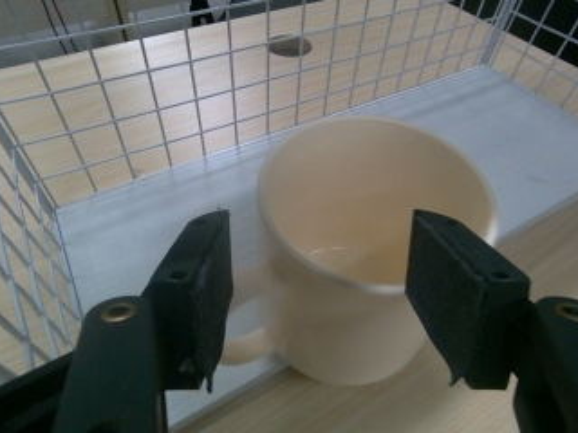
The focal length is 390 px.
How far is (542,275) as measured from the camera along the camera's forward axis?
24.5 centimetres

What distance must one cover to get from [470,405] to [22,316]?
0.195m

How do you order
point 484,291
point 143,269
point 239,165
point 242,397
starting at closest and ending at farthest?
point 484,291, point 242,397, point 143,269, point 239,165

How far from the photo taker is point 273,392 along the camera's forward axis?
19.2 centimetres

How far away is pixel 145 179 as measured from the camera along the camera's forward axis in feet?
0.855

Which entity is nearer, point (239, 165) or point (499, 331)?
point (499, 331)

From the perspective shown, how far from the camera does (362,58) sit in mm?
407

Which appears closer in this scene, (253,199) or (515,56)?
(253,199)

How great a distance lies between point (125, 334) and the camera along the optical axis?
0.061 meters

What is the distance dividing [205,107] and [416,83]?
0.200 m

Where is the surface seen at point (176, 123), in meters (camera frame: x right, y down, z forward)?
(-0.094, -0.078, 0.325)

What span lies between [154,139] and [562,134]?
0.325 meters

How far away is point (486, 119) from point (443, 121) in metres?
0.038

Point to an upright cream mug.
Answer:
(369,253)

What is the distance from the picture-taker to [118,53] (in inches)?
15.84

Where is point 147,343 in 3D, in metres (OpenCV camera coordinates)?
(-0.022, 0.019, 0.059)

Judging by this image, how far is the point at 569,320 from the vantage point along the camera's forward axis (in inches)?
2.56

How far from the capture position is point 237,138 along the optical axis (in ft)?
0.931
